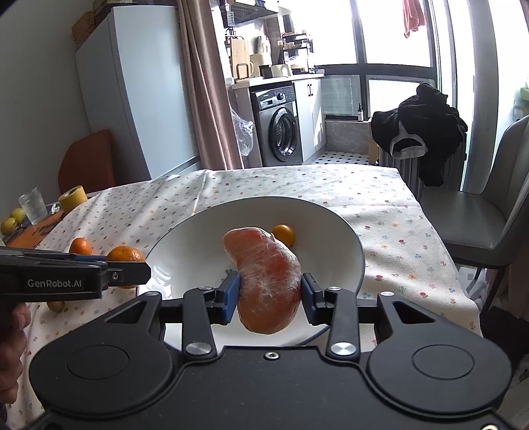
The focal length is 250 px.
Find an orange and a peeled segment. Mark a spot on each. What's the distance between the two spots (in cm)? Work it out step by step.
Orange: pixel (281, 232), depth ≈ 25.5 cm
Peeled segment: pixel (268, 269), depth ≈ 13.3 cm
Difference across the image ≈ 1.8 cm
Depth difference = 25.5 - 13.3 = 12.2 cm
Straight-line distance = √(difference across the image² + depth difference²) = √(1.8² + 12.2²) = 12.3 cm
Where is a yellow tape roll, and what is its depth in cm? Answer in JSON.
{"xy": [74, 197], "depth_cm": 47.1}
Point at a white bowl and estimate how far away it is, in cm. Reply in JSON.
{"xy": [188, 259], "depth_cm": 25.6}
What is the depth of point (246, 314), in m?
0.121
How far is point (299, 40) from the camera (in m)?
2.175
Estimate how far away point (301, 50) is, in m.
2.249
